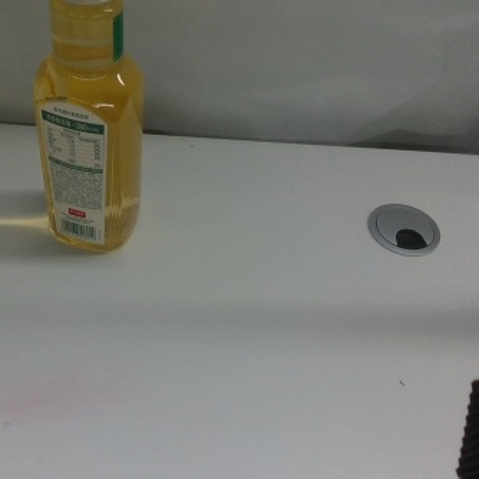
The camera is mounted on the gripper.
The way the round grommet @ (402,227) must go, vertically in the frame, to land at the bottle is up.
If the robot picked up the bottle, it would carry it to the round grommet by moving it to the right in the frame.
